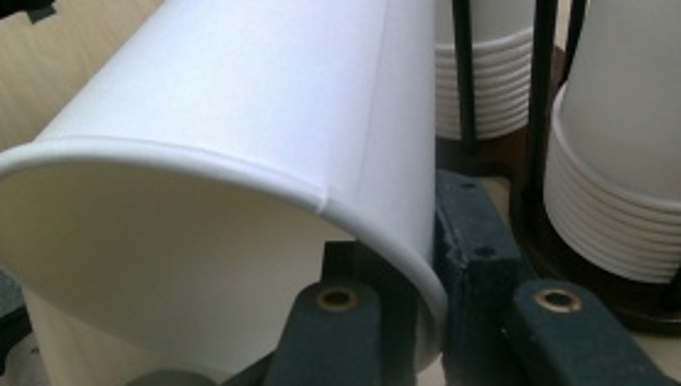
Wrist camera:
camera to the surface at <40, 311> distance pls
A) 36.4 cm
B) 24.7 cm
B
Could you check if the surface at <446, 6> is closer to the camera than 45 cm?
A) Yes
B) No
A
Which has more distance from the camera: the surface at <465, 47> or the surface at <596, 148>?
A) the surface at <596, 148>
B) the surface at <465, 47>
B
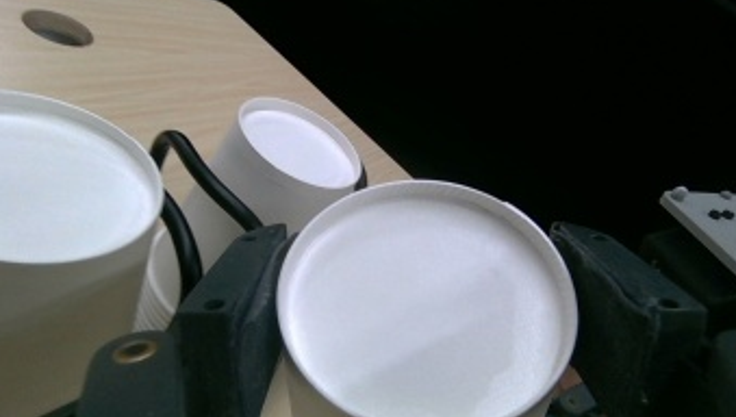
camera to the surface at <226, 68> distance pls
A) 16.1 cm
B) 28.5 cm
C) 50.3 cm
C
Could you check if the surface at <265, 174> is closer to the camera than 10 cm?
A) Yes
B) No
B
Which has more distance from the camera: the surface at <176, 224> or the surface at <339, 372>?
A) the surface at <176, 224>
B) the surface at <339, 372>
A
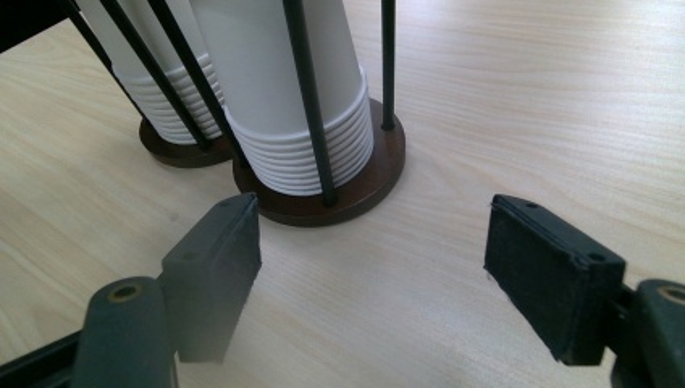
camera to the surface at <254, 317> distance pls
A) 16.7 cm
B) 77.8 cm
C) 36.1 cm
A
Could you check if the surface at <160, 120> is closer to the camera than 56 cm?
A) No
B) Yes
B
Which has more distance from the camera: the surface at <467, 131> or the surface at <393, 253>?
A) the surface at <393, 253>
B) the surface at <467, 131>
B
